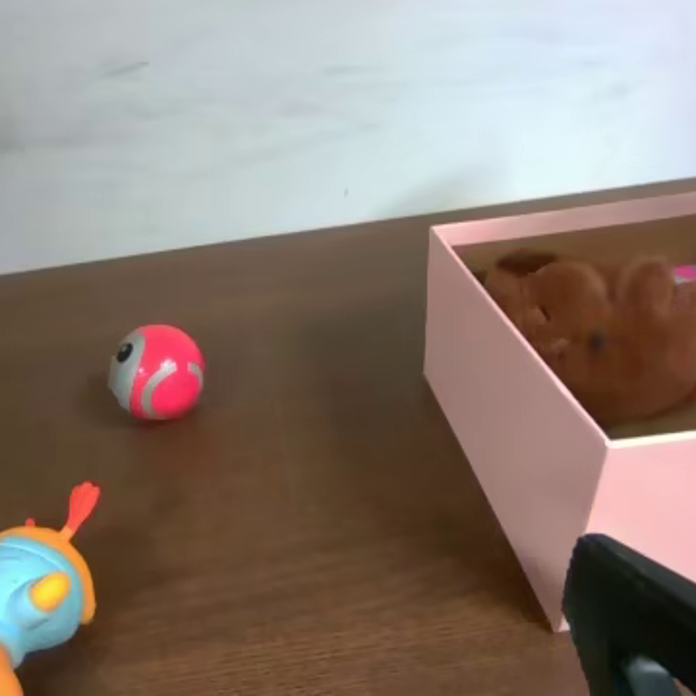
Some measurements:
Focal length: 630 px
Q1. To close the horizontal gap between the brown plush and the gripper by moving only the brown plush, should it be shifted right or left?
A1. left

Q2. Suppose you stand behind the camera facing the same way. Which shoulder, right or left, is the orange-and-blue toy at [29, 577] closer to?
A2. left

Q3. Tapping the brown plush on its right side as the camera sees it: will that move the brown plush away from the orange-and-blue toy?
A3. no

